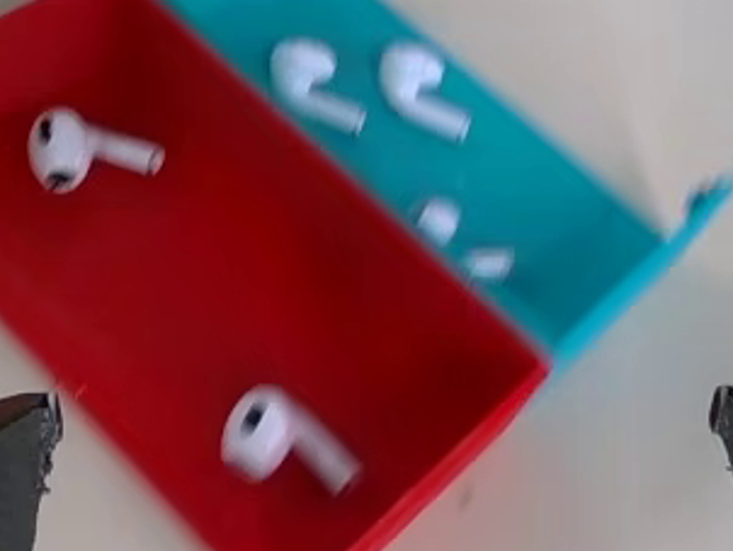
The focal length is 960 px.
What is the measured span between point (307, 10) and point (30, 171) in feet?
0.330

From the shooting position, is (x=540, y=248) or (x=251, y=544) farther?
(x=540, y=248)

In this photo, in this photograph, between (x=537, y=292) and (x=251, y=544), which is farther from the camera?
(x=537, y=292)

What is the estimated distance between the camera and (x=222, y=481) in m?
0.215

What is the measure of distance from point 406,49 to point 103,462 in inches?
5.82

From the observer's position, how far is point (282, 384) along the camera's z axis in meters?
0.230

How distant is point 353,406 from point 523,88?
0.415 ft

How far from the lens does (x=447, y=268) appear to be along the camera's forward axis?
22.4 cm

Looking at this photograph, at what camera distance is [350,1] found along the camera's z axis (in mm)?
304

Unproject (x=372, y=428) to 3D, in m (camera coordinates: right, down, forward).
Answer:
(0.001, 0.037, 0.227)

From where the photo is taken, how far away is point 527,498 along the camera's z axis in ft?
0.741

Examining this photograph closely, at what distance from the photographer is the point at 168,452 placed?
21.7 centimetres

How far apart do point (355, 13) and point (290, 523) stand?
0.164 m

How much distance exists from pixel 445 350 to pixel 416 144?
6.9cm

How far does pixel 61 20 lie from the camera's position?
0.249 metres

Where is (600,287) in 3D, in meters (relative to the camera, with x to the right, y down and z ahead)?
(0.062, 0.003, 0.257)

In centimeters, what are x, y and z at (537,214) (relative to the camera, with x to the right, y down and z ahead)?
(4.8, -1.7, 27.2)

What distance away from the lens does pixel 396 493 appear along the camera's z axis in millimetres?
219

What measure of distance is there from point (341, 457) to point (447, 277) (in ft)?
0.159

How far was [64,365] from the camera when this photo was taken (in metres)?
0.224
